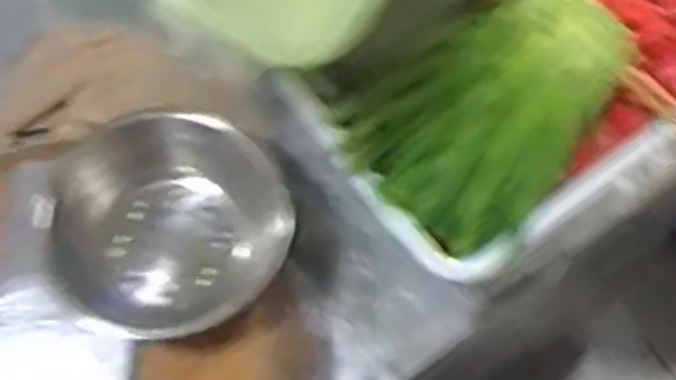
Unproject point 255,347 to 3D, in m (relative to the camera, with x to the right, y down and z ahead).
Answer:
(-0.056, 0.107, 0.664)

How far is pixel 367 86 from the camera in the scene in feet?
2.17

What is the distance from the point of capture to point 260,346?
2.174 ft

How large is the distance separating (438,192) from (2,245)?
0.31 m

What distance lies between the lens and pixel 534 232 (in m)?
0.63

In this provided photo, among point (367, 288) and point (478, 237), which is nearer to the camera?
point (478, 237)

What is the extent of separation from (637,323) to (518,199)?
971 mm

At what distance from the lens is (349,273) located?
722mm

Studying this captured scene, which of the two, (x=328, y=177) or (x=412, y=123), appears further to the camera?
(x=328, y=177)

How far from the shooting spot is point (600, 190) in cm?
65.5

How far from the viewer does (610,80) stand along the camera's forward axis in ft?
2.13

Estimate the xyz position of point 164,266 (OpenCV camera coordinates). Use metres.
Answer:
(-0.122, 0.054, 0.692)

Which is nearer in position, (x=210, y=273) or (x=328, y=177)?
(x=210, y=273)

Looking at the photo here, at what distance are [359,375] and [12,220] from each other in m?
0.27

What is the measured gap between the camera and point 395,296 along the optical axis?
27.83 inches

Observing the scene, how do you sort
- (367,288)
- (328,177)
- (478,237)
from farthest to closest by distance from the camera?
(328,177) > (367,288) > (478,237)

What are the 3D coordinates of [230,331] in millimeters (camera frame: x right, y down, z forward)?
(-74, 97, 676)

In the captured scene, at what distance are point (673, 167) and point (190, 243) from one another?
0.36 meters

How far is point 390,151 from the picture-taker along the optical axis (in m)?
0.64

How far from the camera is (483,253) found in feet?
2.09

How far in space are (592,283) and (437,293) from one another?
490mm

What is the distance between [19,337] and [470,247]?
0.31 metres

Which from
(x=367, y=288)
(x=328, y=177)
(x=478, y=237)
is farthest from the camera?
(x=328, y=177)
